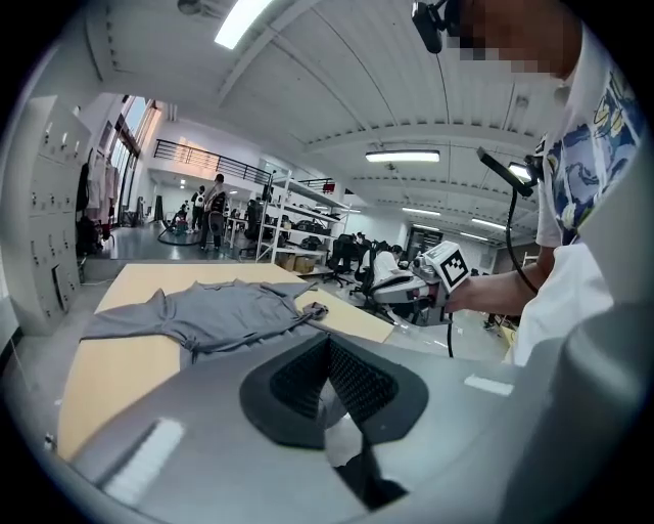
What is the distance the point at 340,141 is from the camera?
7.600ft

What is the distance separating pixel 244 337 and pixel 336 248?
2.944 metres

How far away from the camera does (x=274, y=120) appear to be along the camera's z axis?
2.096 metres

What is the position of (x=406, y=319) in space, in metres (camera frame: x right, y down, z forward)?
(1.343, 0.990, 2.279)

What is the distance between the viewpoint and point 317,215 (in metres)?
3.022

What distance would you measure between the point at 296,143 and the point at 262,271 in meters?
3.139

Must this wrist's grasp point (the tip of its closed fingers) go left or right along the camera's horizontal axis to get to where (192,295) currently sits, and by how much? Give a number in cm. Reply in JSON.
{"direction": "left", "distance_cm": 50.8}

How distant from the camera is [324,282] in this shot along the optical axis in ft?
11.156

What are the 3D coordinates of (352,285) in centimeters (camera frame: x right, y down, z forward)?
(66.2, 61.0, 367.8)

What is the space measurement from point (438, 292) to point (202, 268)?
1061 mm

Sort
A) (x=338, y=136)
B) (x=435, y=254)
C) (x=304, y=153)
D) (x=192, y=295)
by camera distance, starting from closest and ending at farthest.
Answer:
(x=435, y=254) < (x=192, y=295) < (x=338, y=136) < (x=304, y=153)

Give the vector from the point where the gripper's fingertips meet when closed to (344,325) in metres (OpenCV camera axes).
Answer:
(0.070, 0.203, 0.457)

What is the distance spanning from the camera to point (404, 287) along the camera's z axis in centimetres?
26.8

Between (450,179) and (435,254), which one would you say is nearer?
(435,254)

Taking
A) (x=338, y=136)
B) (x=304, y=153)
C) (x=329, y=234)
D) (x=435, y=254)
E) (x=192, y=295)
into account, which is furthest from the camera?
(x=329, y=234)

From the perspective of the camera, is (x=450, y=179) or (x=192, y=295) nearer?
(x=192, y=295)

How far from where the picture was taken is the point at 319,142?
8.625ft

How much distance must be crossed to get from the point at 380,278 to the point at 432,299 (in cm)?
189.2

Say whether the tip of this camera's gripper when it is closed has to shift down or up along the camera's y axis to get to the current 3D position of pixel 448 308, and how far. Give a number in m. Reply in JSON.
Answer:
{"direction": "down", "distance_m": 0.046}

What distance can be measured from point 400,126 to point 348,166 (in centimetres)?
196.0

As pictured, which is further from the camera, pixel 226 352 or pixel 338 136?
pixel 338 136

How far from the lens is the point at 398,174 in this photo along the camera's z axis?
2.772 meters

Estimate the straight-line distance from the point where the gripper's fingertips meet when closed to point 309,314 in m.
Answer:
0.464

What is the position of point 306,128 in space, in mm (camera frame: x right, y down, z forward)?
(-338, -2384, 2286)

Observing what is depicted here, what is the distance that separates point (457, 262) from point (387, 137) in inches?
97.66

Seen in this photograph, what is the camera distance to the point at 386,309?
2.225 metres

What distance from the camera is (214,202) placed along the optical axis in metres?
2.465
